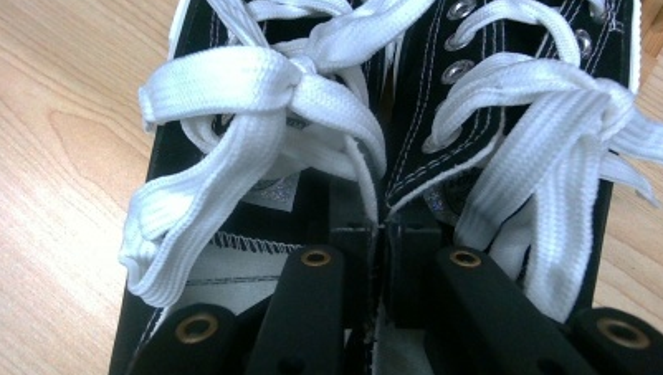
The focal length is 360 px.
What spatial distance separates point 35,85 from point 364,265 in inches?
6.85

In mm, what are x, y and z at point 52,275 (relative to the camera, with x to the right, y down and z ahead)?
(-112, 35, 144)

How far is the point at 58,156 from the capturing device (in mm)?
155

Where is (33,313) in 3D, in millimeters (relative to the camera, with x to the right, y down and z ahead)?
(-116, 49, 140)

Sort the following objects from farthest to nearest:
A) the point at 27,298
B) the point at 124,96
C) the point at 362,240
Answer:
1. the point at 124,96
2. the point at 27,298
3. the point at 362,240

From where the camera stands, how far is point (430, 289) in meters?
0.07

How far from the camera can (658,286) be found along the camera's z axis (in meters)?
0.16

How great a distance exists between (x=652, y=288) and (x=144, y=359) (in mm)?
207

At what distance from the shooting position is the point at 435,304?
70 millimetres

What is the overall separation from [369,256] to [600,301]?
5.56 inches

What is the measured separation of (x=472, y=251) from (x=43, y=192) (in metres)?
0.17

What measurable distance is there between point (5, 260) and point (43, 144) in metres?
0.05

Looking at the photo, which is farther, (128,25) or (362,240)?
(128,25)

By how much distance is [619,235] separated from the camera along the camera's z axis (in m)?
0.17

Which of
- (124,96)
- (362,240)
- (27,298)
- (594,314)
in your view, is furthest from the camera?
(124,96)

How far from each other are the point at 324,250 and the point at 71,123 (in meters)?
0.15

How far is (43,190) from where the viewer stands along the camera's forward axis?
151 millimetres

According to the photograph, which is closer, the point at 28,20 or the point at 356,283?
the point at 356,283

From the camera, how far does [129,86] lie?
0.16m

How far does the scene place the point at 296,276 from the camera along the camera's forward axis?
6.7 centimetres

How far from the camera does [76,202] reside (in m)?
0.15

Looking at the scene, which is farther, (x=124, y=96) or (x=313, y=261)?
(x=124, y=96)

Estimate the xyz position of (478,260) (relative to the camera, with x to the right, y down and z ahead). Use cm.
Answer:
(2.9, 1.5, 7.1)
